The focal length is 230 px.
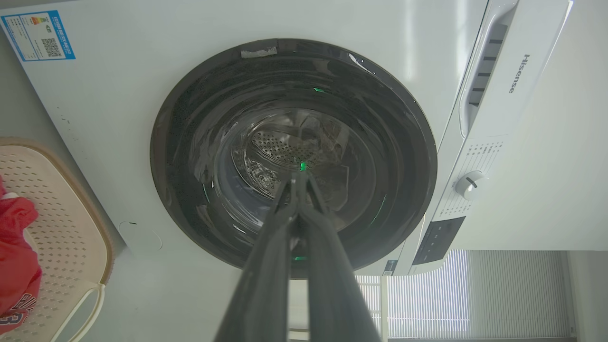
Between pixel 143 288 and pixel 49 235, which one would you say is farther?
pixel 143 288

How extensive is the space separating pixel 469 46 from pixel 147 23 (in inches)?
18.40

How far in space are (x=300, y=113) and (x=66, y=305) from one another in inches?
20.32

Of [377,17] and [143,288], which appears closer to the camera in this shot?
[377,17]

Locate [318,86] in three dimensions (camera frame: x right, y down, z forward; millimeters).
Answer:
(23, -112, 333)

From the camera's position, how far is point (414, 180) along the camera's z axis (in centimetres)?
39.8

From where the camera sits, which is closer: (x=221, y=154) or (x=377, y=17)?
(x=377, y=17)

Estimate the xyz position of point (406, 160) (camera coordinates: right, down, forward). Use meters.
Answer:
(0.171, -0.006, 0.384)

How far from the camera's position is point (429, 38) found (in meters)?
0.310

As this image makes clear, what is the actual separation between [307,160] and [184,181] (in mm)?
237

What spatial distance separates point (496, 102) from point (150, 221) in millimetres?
736

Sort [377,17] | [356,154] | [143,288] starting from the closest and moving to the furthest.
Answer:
[377,17] < [356,154] < [143,288]

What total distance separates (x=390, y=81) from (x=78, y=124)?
21.85 inches

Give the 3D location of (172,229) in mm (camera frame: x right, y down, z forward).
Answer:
(-308, 153, 540)

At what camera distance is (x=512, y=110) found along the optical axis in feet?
1.262

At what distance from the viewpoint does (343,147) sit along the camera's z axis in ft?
1.405

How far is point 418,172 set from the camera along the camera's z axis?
39.0 cm

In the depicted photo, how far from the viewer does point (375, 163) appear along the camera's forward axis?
0.407 m

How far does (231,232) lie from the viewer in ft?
1.627

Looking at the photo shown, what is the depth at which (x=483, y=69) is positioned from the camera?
345mm

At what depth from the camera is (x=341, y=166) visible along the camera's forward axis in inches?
18.16

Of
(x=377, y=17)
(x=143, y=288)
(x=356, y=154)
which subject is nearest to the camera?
(x=377, y=17)

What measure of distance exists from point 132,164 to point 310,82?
1.285 ft
